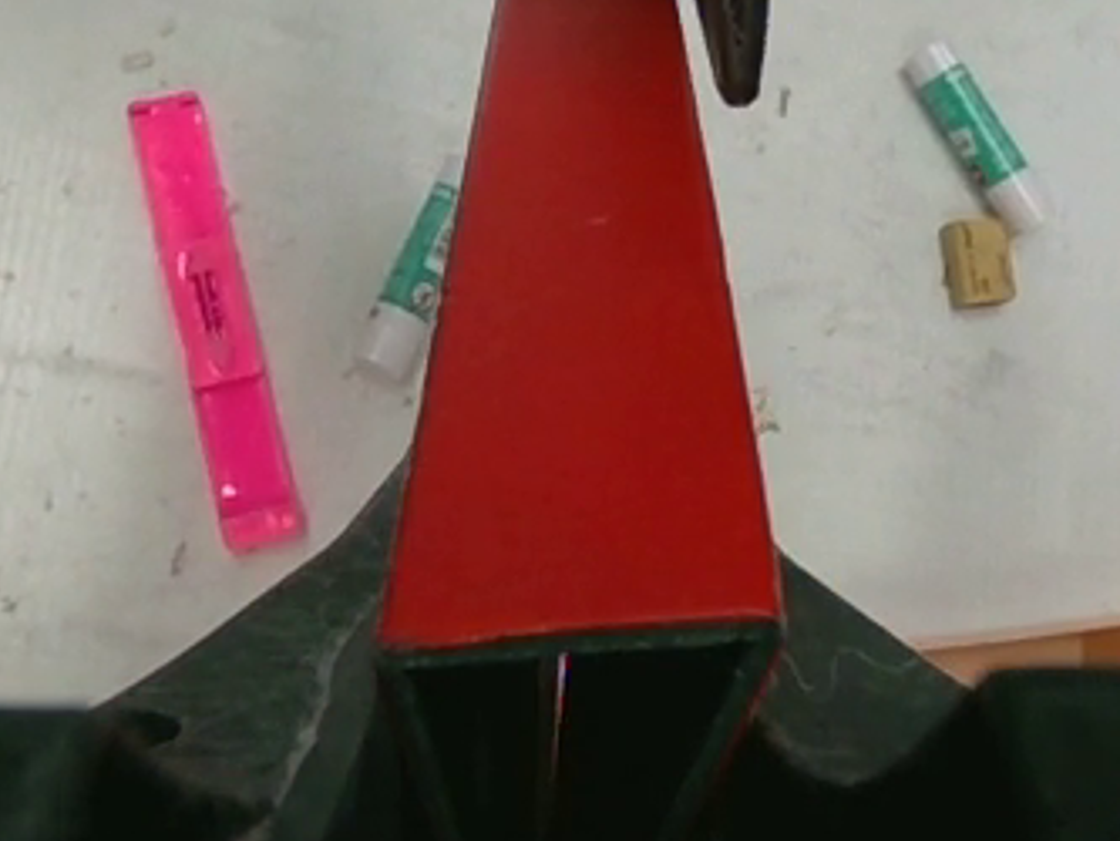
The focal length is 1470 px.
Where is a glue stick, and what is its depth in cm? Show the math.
Position in the image: (960, 116)
Edges: (922, 53), (1034, 228)
Size in the image = √((1034 - 922)² + (228 - 53)²) = 208 px
Physical size ≈ 8.0 cm
Distance = focal length × physical size / size in the image = 1470 × 8.0 / 208 = 56.5 cm
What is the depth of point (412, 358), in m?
0.514
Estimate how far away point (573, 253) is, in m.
0.105
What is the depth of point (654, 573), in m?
0.075
